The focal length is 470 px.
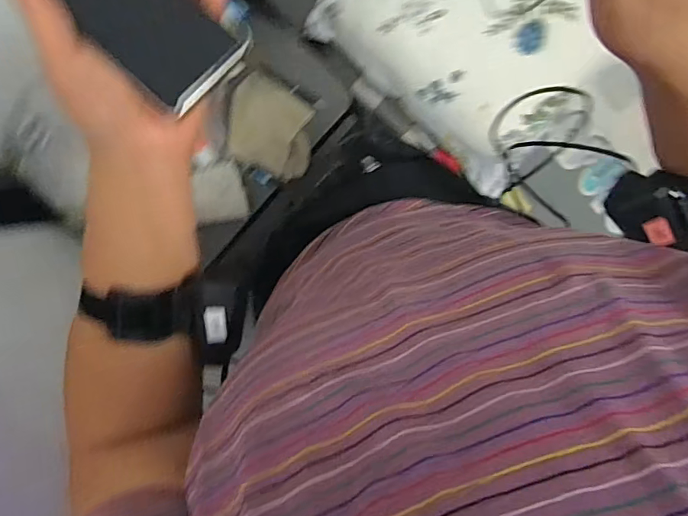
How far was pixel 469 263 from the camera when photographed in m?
0.27

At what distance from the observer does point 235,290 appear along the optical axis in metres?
0.31

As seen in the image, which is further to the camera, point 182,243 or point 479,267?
point 182,243

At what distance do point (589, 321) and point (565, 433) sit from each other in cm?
5.8

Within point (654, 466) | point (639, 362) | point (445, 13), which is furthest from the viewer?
point (445, 13)

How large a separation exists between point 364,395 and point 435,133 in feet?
2.19

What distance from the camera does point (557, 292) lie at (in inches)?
9.11

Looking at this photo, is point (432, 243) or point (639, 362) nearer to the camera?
point (639, 362)

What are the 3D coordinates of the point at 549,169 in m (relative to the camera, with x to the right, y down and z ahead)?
(0.382, -0.164, 0.870)

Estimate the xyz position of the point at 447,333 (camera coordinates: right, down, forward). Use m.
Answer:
(0.052, 0.038, 0.236)

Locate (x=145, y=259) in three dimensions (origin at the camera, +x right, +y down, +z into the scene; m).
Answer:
(-0.128, 0.001, 0.302)

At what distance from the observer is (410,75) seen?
0.76m

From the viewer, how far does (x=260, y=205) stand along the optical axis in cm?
83.2

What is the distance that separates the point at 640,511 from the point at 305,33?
0.81 m

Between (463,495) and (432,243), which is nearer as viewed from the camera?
(463,495)

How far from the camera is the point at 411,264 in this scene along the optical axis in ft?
0.97

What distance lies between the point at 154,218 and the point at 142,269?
0.03 meters

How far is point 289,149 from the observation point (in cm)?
80.3

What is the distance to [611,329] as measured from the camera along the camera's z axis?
0.21 meters

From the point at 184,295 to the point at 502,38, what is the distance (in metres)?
0.65

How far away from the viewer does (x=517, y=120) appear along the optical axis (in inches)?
30.03

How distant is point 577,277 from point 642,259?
0.05 m

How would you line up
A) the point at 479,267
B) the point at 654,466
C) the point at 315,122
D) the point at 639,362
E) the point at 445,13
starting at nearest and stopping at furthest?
the point at 654,466, the point at 639,362, the point at 479,267, the point at 445,13, the point at 315,122
